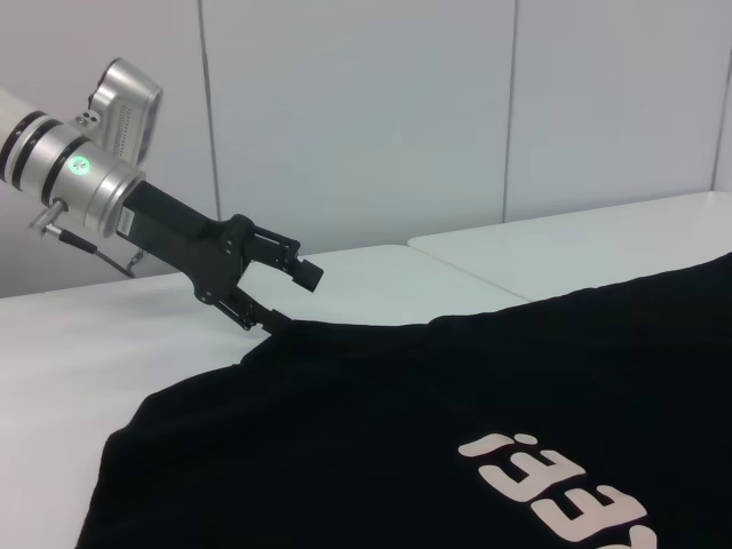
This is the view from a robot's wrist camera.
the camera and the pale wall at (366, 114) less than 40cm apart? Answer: nope
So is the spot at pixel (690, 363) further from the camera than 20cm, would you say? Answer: yep
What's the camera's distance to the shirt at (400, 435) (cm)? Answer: Close to 42.6cm.
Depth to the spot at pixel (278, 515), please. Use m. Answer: That's 0.355m.
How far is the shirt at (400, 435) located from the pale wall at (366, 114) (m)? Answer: About 0.532m, straight-line.
